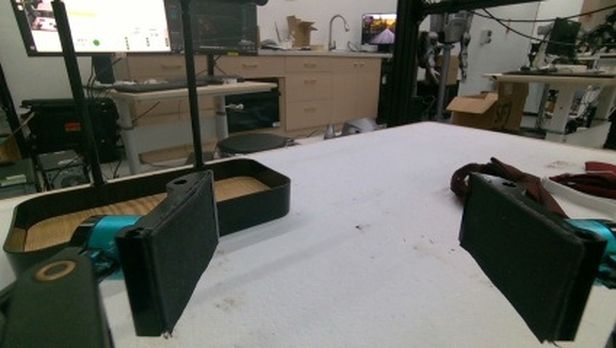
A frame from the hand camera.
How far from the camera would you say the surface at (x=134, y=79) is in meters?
Looks like 2.23 m.
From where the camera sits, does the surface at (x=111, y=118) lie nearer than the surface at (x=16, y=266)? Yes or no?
No.
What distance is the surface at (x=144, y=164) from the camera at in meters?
That's 2.45 m.
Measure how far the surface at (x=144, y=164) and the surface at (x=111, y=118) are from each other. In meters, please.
Close to 0.43 m.
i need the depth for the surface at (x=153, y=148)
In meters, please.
Roughly 1.80 m from the viewpoint.
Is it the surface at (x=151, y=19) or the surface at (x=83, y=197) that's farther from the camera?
The surface at (x=151, y=19) is further.
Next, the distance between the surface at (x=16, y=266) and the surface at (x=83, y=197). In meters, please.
It comes to 0.10 m.
